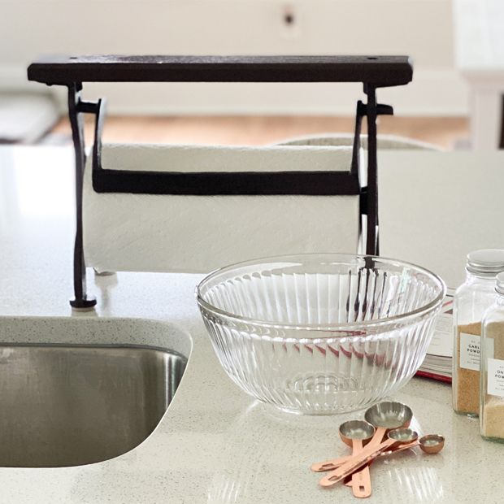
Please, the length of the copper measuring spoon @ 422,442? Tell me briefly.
The estimate for the length of the copper measuring spoon @ 422,442 is 0.11 meters.
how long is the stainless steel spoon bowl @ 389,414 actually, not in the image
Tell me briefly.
A ruler laid along the stainless steel spoon bowl @ 389,414 would read about 0.04 meters.
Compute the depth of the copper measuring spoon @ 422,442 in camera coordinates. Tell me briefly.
The distance between the lens and the copper measuring spoon @ 422,442 is 1.24 meters.
